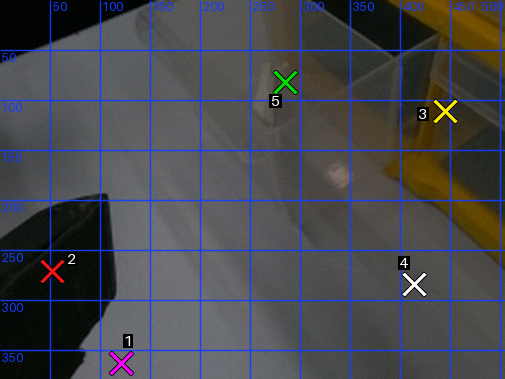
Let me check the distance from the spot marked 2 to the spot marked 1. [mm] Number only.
181

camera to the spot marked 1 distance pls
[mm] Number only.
234

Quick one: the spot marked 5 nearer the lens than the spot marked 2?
No

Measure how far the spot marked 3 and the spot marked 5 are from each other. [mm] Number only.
125

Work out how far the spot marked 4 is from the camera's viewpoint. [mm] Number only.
231

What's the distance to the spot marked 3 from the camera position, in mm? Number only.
219

